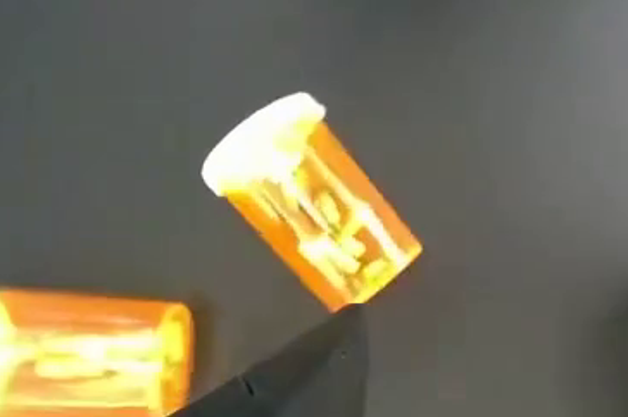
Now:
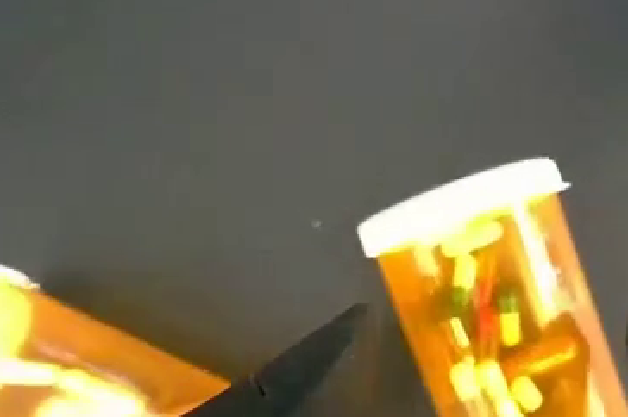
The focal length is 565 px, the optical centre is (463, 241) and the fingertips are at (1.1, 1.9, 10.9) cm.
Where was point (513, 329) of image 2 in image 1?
[333, 213]
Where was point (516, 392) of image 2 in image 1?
[346, 248]
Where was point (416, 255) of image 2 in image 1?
[252, 188]
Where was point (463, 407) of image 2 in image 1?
[317, 270]
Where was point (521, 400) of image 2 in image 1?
[352, 252]
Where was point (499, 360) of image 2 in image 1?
[329, 234]
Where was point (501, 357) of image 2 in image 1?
[330, 231]
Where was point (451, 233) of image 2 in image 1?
[271, 166]
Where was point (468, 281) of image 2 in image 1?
[294, 194]
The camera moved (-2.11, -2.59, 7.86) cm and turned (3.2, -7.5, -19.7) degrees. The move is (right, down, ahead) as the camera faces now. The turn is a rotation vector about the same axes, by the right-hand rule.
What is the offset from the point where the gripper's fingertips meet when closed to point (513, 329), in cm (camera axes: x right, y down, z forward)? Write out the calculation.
Same point in image 1: (333, 213)
Lens distortion: small
With the camera's turn undone = (333, 213) rotated by (-3.2, 7.5, 19.7) degrees = (419, 215)
Parallax in y = 215 - 329 = -114 px
Pixels from centre = 215 - 241 = -26 px
Depth = (focal length · move down - pixels from centre · move ahead) / parallax = (565 · (-2.59) - (-26) · 7.86) / (-114) = (-1463.35 - (-204.36)) / (-114) = -1258.99 / (-114) = 11.0 cm
Right of the camera = (x - centre x) · depth / focal length = (513 - 463) · 11.0 / 565 = 1.0 cm
Down from the camera = (y - centre y) · depth / focal length = (329 - 241) · 11.0 / 565 = 1.7 cm
From the fingertips = (right, down, depth) - fingertips = (1.0, 1.7, 11.0) - (1.1, 1.9, 10.9) = (-0.1, -0.2, 0.1) cm
If I closed now, would that point be between the fingertips? yes
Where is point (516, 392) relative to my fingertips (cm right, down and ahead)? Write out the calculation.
Same point in image 1: (346, 248)
Lens distortion: small
With the camera's turn undone = (346, 248) rotated by (-3.2, 7.5, 19.7) degrees = (419, 252)
Parallax in y = 252 - 392 = -140 px
Pixels from centre = 252 - 241 = 11 px
Depth = (focal length · move down - pixels from centre · move ahead) / parallax = (565 · (-2.59) - 11 · 7.86) / (-140) = (-1463.35 - 86.46) / (-140) = -1549.81 / (-140) = 11.1 cm
Right of the camera = (x - centre x) · depth / focal length = (516 - 463) · 11.1 / 565 = 1.0 cm
Down from the camera = (y - centre y) · depth / focal length = (392 - 241) · 11.1 / 565 = 3.0 cm
From the fingertips = (right, down, depth) - fingertips = (1.0, 3.0, 11.1) - (1.1, 1.9, 10.9) = (-0.1, 1.1, 0.2) cm
If I closed now, would that point be between the fingertips? maybe
